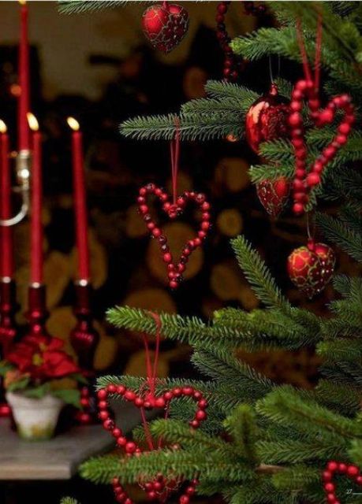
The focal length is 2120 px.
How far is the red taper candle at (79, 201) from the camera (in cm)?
322.4
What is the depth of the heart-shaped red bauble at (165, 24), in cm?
274.9
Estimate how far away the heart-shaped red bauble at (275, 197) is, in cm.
273.4
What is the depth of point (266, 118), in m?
2.677
